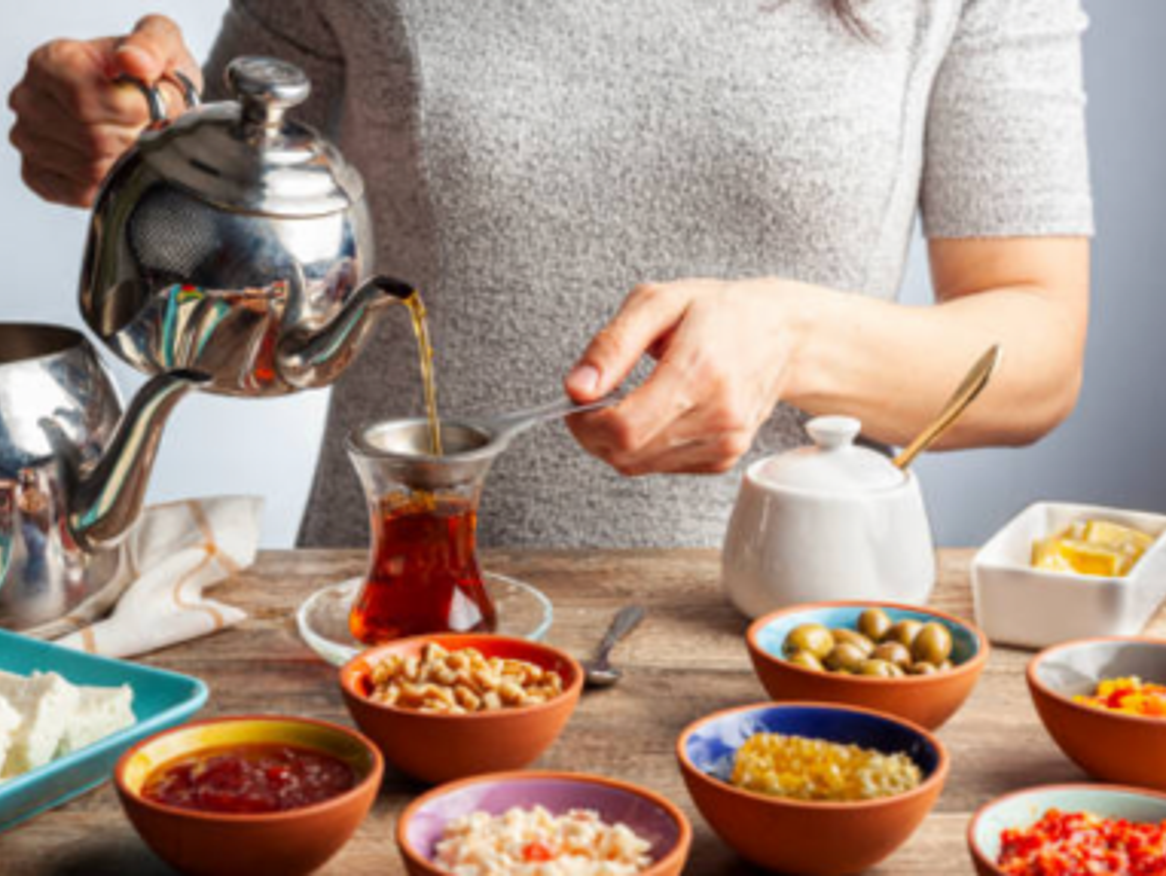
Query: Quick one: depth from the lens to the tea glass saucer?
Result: 117.5 cm
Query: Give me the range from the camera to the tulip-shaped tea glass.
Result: 108.8 cm
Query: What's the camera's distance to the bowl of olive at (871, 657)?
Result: 103.4 cm
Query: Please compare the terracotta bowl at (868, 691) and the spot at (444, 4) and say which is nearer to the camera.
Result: the terracotta bowl at (868, 691)
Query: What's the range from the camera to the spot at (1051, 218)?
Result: 132.0 cm
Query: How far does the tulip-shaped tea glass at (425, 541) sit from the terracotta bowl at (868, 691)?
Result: 20.6 cm
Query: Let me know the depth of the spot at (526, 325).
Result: 138.7 cm
